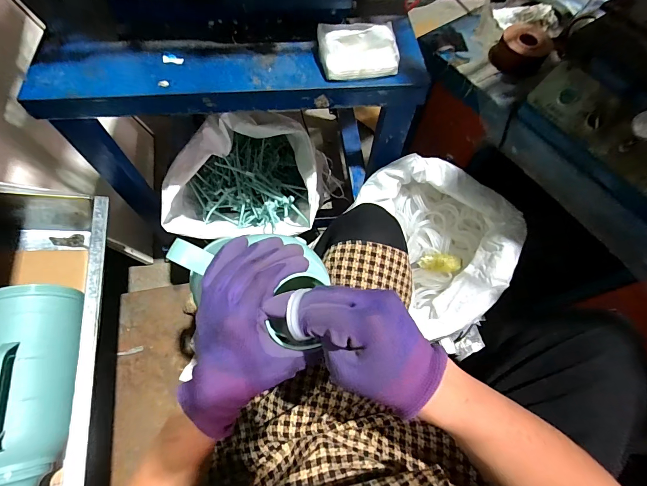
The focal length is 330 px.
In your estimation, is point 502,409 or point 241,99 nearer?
point 502,409

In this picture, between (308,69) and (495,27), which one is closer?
(308,69)

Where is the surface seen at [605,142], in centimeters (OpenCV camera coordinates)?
(46.0, -16.3, 54.1)

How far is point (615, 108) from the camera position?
50.5cm

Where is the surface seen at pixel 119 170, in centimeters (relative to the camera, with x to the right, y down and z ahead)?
(-42.5, -15.0, 69.1)

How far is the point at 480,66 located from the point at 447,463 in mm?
703

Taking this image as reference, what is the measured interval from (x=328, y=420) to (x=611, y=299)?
64.7 cm

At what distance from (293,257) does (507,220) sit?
54.4cm

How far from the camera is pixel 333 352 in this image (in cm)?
25.4

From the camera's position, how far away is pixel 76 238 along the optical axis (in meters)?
0.841

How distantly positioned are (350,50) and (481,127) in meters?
0.335

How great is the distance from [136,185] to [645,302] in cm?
103.4

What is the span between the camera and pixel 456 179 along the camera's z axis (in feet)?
2.358

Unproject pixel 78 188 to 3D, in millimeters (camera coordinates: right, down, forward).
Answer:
(-665, -148, 901)

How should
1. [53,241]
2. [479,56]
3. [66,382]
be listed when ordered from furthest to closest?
[53,241], [479,56], [66,382]

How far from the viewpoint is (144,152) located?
124.5 cm

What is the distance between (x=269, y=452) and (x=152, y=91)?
541 mm

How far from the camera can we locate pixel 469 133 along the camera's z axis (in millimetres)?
723

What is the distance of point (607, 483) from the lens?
0.962ft

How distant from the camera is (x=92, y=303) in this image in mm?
644

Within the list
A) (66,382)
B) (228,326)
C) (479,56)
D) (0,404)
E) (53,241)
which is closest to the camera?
(228,326)

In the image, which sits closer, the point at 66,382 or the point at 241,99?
the point at 241,99

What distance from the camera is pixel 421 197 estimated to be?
32.25 inches
